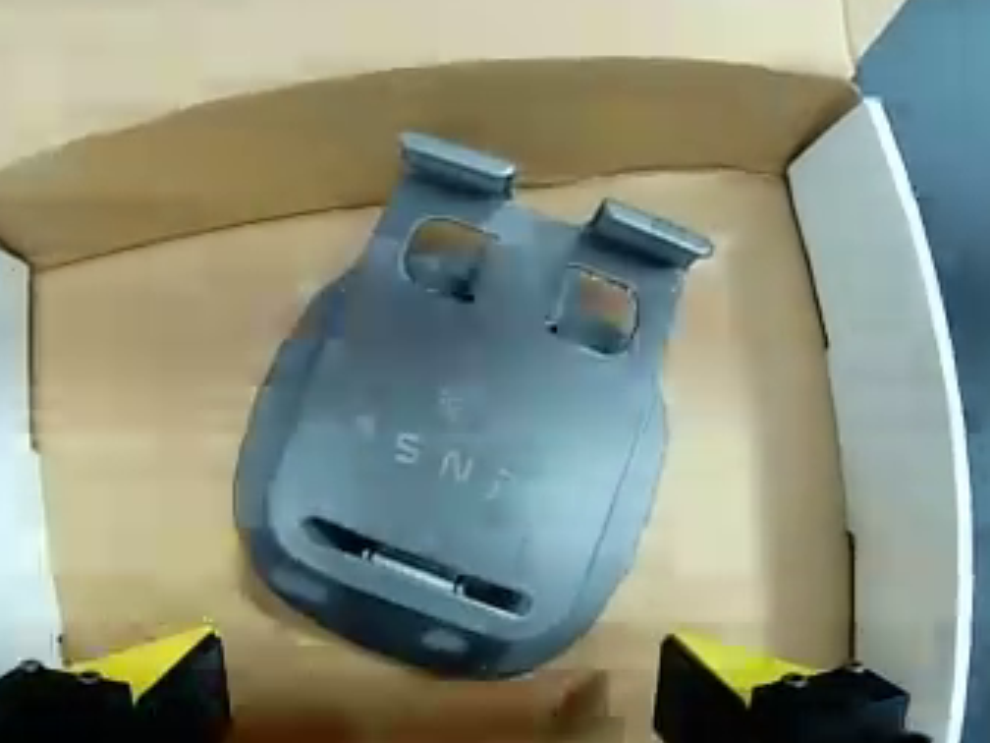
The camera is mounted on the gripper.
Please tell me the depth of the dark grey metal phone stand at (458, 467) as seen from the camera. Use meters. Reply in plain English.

The distance from the camera to the dark grey metal phone stand at (458, 467) is 0.102 meters.

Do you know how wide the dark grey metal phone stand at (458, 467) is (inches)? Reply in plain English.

The width of the dark grey metal phone stand at (458, 467) is 3.0 inches.

